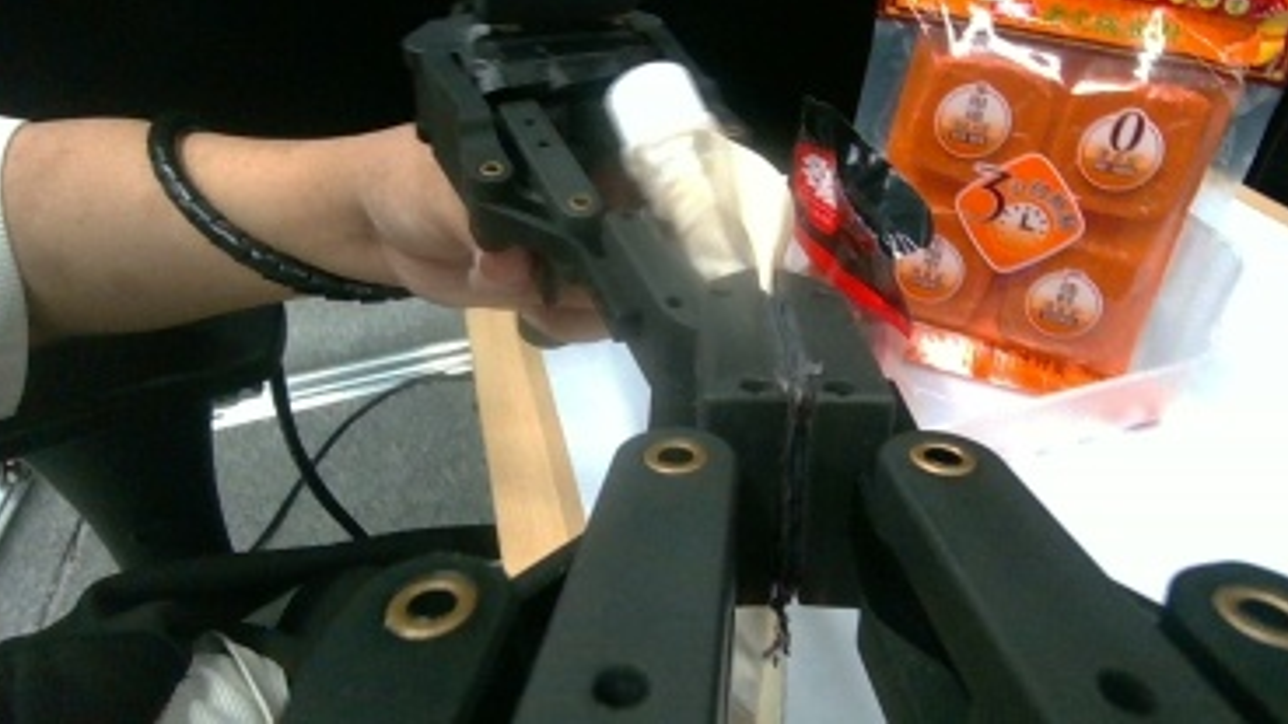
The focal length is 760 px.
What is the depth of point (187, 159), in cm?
30.8
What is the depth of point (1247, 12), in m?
0.329
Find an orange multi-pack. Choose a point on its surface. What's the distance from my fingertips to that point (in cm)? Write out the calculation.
Where the fingertips would meet: pixel (747, 361), depth: about 11.2 cm
Orange multi-pack: pixel (1093, 26), depth: about 35.0 cm
Ahead = object depth - fingertip depth = 35.0 - 11.2 = 23.8 cm
Right of the fingertips: about 18.0 cm
Down from the fingertips: about -13.8 cm
Total distance = sqrt(ahead^2 + right^2 + down^2) = sqrt(23.8^2 + 18.0^2 + (-13.8)^2) = 32.9 cm
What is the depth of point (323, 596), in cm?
38.6
